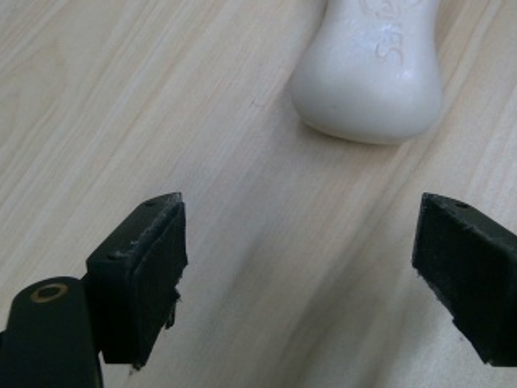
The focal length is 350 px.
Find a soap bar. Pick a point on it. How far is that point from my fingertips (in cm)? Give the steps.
Where the fingertips would meet: at (299, 217), depth: about 11.4 cm
Soap bar: at (365, 88), depth: about 11.2 cm
Ahead = object depth - fingertip depth = 11.2 - 11.4 = -0.2 cm
Right of the fingertips: about 2.1 cm
Down from the fingertips: about -4.1 cm
Total distance = sqrt(ahead^2 + right^2 + down^2) = sqrt((-0.2)^2 + 2.1^2 + (-4.1)^2) = 4.6 cm
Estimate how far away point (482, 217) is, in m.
0.081
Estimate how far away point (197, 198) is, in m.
0.143
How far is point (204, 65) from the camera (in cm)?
15.6
